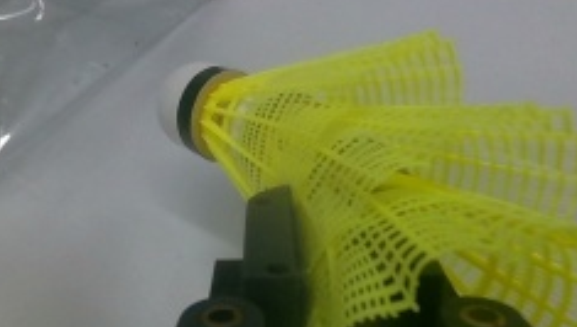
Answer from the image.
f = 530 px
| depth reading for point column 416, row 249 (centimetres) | 8.2 |
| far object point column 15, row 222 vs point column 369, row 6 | point column 369, row 6 |
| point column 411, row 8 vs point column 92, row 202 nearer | point column 92, row 202 |
